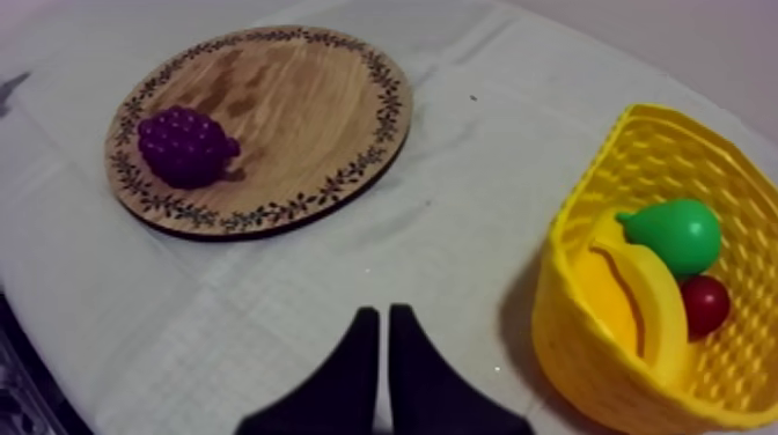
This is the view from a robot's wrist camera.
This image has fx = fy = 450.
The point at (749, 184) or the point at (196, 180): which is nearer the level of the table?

point at (196, 180)

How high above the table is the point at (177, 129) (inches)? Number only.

1.7

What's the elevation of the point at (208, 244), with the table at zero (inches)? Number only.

0.0

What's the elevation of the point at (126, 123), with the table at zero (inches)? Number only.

0.0

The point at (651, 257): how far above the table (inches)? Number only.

1.1

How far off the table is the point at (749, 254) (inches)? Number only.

1.9

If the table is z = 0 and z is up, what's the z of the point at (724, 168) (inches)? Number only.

3.2

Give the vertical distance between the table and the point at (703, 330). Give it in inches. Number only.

0.8

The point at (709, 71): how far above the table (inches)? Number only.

1.4

